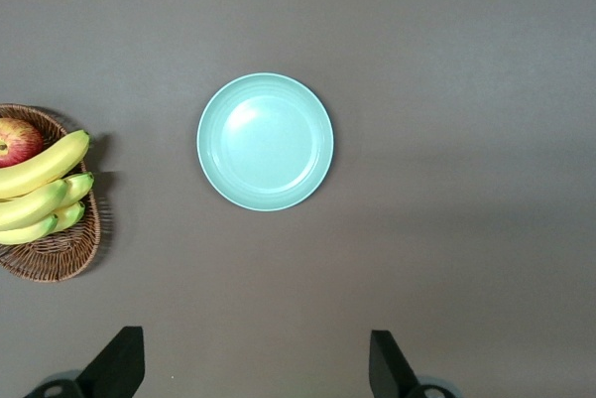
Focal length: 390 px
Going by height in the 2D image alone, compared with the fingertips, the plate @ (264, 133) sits higher.
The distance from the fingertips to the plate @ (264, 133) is 17.5 inches.
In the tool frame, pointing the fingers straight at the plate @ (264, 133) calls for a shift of 0.7 inches left and 5.3 inches up.
